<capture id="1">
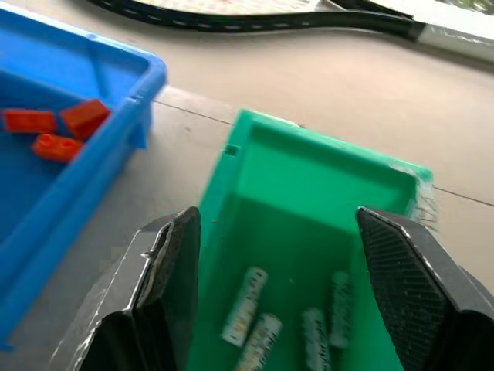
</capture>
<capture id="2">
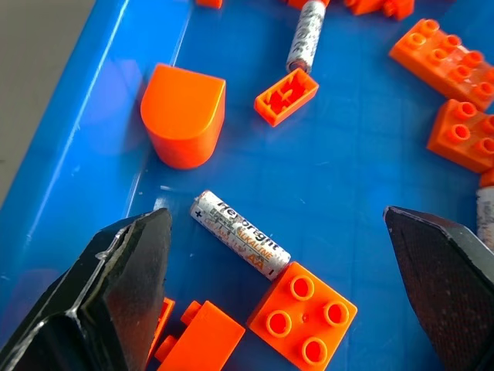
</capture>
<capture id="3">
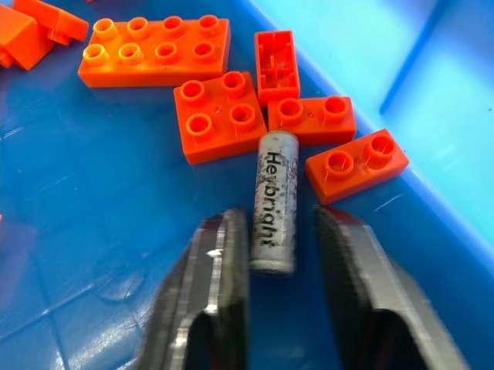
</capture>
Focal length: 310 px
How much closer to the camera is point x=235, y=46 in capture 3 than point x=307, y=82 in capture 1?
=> 19 centimetres.
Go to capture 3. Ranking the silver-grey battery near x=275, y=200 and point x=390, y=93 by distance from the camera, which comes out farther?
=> Point x=390, y=93.
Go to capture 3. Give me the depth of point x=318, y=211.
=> About 9 centimetres.
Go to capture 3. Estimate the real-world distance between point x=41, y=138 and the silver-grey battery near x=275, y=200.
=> About 10 centimetres.
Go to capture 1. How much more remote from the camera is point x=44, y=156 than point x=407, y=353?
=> About 15 centimetres.
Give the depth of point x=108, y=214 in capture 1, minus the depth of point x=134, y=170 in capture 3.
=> 9 centimetres.
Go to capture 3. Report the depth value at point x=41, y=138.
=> About 13 centimetres.
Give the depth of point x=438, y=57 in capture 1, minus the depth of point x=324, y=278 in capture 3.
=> 30 centimetres.
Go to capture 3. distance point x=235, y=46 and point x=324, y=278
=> About 10 centimetres.
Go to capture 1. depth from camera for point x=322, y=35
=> About 38 centimetres.
